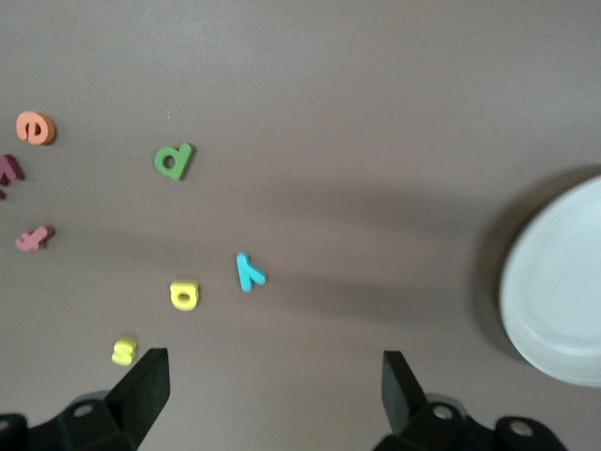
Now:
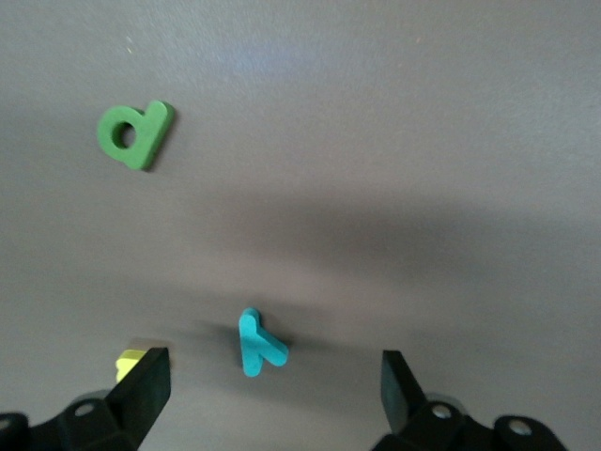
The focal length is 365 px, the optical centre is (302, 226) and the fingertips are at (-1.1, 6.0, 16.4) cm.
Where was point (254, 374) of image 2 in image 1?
[247, 290]
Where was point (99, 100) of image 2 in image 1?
[153, 143]
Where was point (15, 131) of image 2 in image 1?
[108, 161]
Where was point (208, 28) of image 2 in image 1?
[213, 104]
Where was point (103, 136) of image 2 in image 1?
[158, 163]
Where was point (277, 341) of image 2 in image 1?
[259, 270]
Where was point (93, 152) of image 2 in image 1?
[151, 171]
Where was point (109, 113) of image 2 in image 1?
[161, 151]
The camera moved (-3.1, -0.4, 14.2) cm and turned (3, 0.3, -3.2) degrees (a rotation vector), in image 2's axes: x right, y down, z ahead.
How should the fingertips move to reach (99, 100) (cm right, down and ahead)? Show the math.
Same point in image 1: (153, 143)
Lens distortion: small
Without the rotation = (153, 143) rotated by (-3, -0.3, 3.2) degrees = (157, 155)
Shift in x = 157 - 99 = 58 px
Pixels from centre = 157 - 302 = -145 px
Depth = (focal length × move right - pixels from centre × move ahead) / shift = (365 × (-3.1) - (-145) × 14.2) / 58 = (-1131.5 - (-2059)) / 58 = 927.5 / 58 = 16.0 cm
Right of the camera ≈ -9.1 cm
Down from the camera ≈ -5.6 cm
Offset = (right, down, depth) - fingertips = (-9.1, -5.6, 16.0) - (-1.1, 6.0, 16.4) = (-8.0, -11.6, -0.4) cm
Between the fingers? no
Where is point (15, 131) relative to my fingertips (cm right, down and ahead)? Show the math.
Same point in image 1: (108, 161)
Lens distortion: small
Without the rotation = (108, 161) rotated by (-3, -0.3, 3.2) degrees = (111, 170)
Shift in x = 111 - 15 = 96 px
Pixels from centre = 111 - 302 = -191 px
Depth = (focal length × move right - pixels from centre × move ahead) / shift = (365 × (-3.1) - (-191) × 14.2) / 96 = (-1131.5 - (-2712.2)) / 96 = 1580.7 / 96 = 16.5 cm
Right of the camera ≈ -13.2 cm
Down from the camera ≈ -4.4 cm
Offset = (right, down, depth) - fingertips = (-13.2, -4.4, 16.5) - (-1.1, 6.0, 16.4) = (-12.1, -10.4, 0.1) cm
Between the fingers? no
